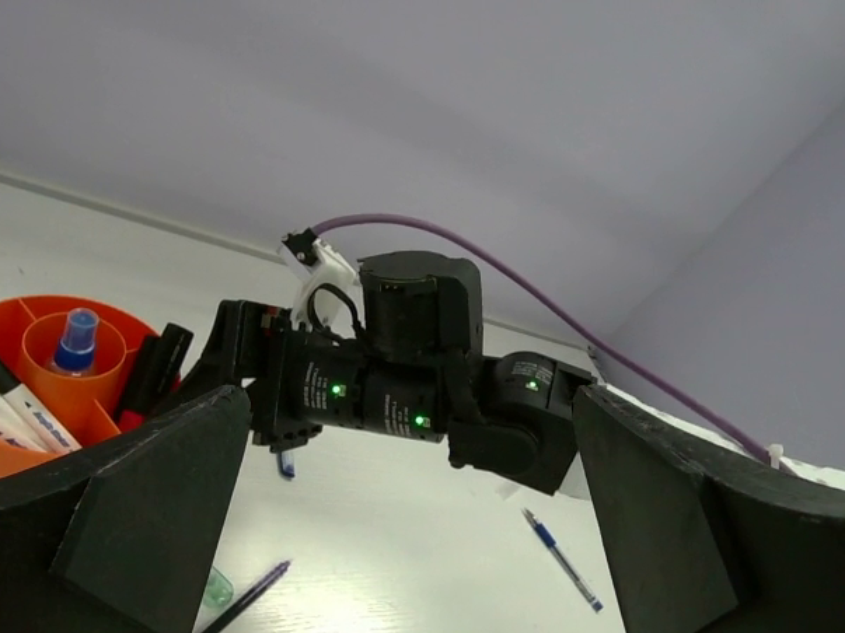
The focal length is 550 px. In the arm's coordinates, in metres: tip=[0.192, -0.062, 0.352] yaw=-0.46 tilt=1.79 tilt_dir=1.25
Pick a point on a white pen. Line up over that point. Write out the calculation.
White pen: at (14, 391)
Going straight down, the gripper lands: below the picture
Offset right in the picture ≈ -0.158 m
Offset up in the picture ≈ 0.145 m
Picture right, in the arm's axes = (cos(yaw), sin(yaw)) = (cos(-0.46), sin(-0.46)) = (0.896, -0.444)
Picture up, in the arm's axes = (-sin(yaw), cos(yaw)) = (0.444, 0.896)
Move = offset right · picture right + offset up · picture up = -0.158 · (0.896, -0.444) + 0.145 · (0.444, 0.896) = (-0.077, 0.200) m
Target = tip + move = (0.192, -0.062) + (-0.077, 0.200) = (0.115, 0.138) m
Length of the move = √((-0.077)² + 0.200²) = 0.214 m
Lined up already (within 0.02 m)? 0.214 ≥ 0.02, so no
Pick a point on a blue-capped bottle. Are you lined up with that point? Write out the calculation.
Blue-capped bottle: at (73, 355)
Going straight down, the gripper lands: below the picture
Offset right in the picture ≈ -0.141 m
Offset up in the picture ≈ 0.177 m
Picture right, in the arm's axes = (cos(yaw), sin(yaw)) = (cos(-0.46), sin(-0.46)) = (0.896, -0.444)
Picture up, in the arm's axes = (-sin(yaw), cos(yaw)) = (0.444, 0.896)
Move = offset right · picture right + offset up · picture up = -0.141 · (0.896, -0.444) + 0.177 · (0.444, 0.896) = (-0.048, 0.221) m
Target = tip + move = (0.192, -0.062) + (-0.048, 0.221) = (0.144, 0.159) m
Length of the move = √((-0.048)² + 0.221²) = 0.226 m
Lined up (within 0.02 m)? 0.226 ≥ 0.02, so no
